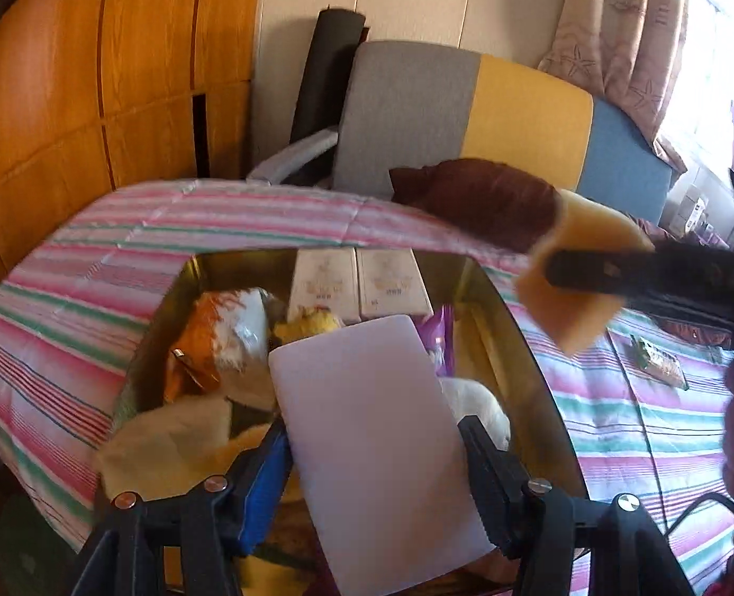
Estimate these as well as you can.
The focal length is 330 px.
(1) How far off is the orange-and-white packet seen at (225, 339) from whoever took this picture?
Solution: about 191 mm
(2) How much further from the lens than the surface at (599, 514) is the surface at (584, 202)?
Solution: about 71 mm
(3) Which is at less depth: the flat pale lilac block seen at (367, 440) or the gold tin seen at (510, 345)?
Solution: the flat pale lilac block
